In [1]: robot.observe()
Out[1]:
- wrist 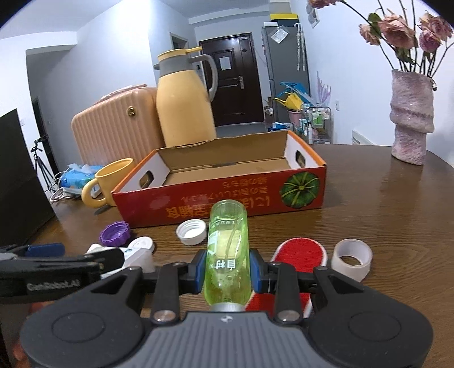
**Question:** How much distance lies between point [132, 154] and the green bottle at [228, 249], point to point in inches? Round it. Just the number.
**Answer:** 20

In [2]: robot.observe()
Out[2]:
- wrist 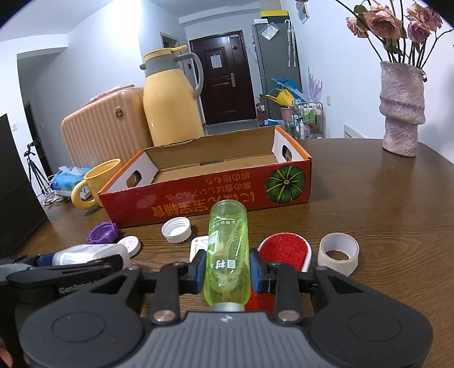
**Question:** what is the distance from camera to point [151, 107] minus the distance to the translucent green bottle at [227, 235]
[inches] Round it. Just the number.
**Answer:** 13

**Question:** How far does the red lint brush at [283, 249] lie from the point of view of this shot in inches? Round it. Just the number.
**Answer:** 8

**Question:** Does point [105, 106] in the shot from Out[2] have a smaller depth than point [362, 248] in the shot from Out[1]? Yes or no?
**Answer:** no

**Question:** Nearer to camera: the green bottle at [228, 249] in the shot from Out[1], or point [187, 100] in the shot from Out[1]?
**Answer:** green bottle at [228, 249] in the shot from Out[1]

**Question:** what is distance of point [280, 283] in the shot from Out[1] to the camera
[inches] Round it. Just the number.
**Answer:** 3

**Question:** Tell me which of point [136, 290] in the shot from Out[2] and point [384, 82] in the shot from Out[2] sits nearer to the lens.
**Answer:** point [136, 290] in the shot from Out[2]

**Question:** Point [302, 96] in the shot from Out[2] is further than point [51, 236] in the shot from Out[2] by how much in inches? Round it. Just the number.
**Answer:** 64

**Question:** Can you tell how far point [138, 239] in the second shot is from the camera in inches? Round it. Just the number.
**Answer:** 12

